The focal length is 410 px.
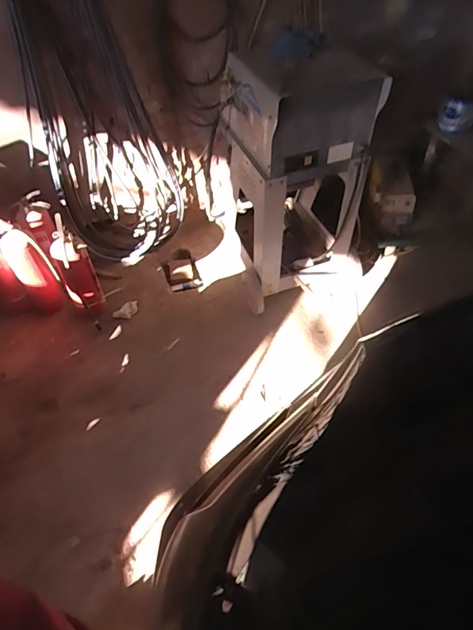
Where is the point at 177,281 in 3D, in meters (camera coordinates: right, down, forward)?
(-0.309, -0.177, 2.097)

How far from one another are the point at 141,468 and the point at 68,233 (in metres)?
0.96

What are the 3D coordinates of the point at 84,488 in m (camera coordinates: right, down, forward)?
(-0.518, 0.592, 1.389)

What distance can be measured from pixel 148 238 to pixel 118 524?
1465 mm

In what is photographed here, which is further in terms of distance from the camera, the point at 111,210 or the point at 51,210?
the point at 111,210

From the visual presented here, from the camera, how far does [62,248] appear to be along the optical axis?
162.1cm

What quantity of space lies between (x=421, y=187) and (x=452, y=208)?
22.3cm

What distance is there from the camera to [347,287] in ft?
6.25

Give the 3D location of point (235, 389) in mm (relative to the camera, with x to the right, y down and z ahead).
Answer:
(-5, 287, 1577)

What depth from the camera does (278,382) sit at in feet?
5.32

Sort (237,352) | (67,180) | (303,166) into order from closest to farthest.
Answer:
(303,166) < (237,352) < (67,180)

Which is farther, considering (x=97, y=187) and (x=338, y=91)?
(x=97, y=187)

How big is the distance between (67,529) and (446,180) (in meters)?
2.27

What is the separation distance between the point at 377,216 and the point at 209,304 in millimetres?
1005

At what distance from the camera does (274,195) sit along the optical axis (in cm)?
144.5

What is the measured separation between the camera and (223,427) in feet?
4.85

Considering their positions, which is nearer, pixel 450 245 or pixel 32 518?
pixel 32 518

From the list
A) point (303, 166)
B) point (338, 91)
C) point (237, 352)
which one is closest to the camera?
point (338, 91)

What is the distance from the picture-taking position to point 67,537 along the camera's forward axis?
4.227 feet

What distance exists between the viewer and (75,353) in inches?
69.15

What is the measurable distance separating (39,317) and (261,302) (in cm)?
108.2

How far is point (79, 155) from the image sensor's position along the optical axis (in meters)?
1.91

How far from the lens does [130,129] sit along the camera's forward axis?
1941mm
